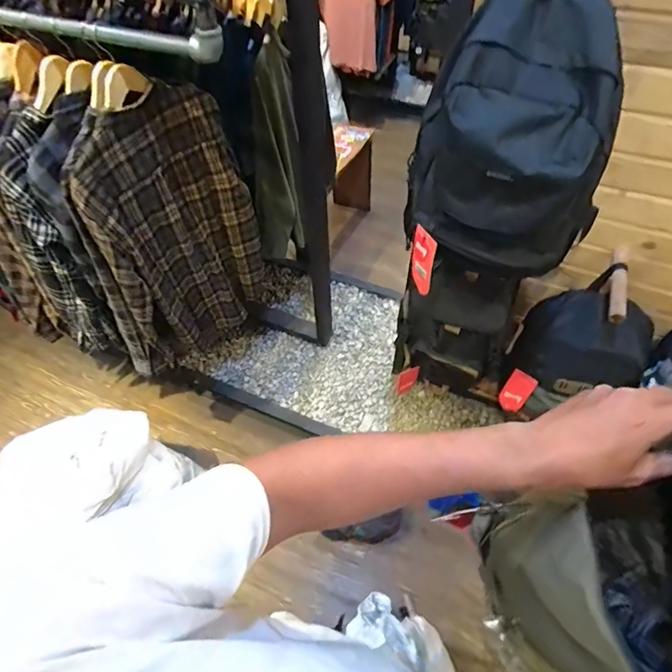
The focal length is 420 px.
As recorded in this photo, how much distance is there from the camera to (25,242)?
1.082 meters

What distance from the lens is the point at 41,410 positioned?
6.351 feet

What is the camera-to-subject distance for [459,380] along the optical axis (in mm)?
1230

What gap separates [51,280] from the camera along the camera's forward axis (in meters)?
1.193

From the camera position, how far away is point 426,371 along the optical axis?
4.091 ft

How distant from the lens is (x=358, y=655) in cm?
39.3

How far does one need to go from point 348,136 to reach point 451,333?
1.484 meters

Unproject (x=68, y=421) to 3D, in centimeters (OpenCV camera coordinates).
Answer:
(-88.2, 28.1, 138.9)

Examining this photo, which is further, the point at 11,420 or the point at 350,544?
the point at 11,420

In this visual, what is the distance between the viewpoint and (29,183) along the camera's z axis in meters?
0.996

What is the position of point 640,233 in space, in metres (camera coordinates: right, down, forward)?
(0.660, -0.224, 0.915)

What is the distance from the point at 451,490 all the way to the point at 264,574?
1.245 metres

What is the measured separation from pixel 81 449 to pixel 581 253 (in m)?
1.526

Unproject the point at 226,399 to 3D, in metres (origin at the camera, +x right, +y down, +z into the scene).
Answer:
(-0.463, 0.271, 1.785)

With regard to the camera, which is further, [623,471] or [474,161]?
[474,161]

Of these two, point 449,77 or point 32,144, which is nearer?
point 449,77

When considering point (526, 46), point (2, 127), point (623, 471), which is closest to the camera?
point (623, 471)

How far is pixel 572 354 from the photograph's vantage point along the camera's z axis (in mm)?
974

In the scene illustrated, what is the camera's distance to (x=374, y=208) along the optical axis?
248.3cm

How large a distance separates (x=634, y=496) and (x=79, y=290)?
132.4 cm

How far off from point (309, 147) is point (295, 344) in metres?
0.792

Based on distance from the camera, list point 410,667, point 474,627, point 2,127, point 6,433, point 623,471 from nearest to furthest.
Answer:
point 623,471
point 2,127
point 410,667
point 474,627
point 6,433

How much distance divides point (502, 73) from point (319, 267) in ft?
3.726
